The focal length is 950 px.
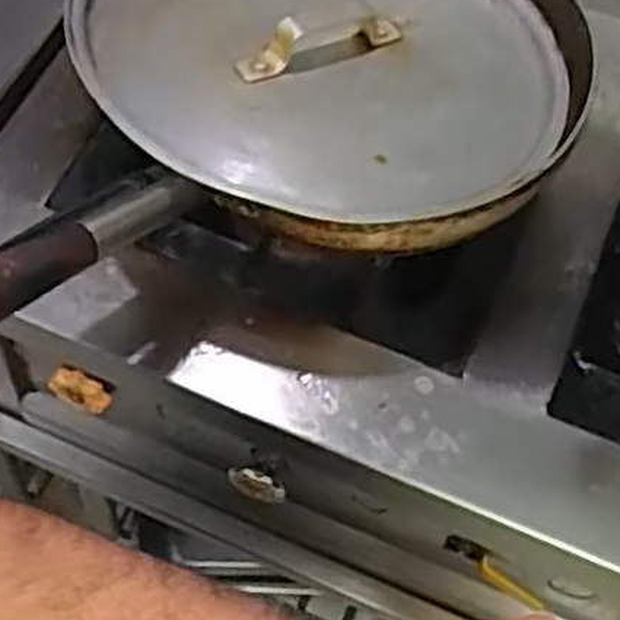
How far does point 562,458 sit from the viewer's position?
0.610m

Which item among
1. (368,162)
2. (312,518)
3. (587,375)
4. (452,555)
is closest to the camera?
(368,162)

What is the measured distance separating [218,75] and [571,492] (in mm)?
337

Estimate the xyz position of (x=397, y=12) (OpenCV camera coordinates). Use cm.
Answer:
(5.5, -18.9, 65.4)

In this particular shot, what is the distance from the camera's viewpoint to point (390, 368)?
0.628 meters

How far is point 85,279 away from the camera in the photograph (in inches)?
24.61

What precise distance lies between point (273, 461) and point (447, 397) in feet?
0.508

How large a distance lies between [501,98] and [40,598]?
0.417m

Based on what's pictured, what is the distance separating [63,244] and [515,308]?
0.321m

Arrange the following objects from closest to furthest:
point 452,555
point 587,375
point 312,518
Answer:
point 587,375
point 452,555
point 312,518

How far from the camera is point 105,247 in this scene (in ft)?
1.633

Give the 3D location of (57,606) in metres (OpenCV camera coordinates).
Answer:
(-0.096, 0.112, 0.343)

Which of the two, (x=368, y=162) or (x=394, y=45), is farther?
(x=394, y=45)

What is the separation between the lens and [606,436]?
0.621 metres

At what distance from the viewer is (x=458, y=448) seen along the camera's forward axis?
1.973 feet

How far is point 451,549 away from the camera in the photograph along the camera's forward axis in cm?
71.0

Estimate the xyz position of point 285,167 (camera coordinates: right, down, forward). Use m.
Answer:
(-0.015, -0.080, 0.565)

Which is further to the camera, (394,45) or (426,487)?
(394,45)

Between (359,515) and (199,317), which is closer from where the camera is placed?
(199,317)

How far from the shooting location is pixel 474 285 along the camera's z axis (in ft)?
2.155

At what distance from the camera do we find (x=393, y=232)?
0.573m

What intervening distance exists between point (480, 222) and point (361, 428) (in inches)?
5.65

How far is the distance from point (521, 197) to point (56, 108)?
0.328 m
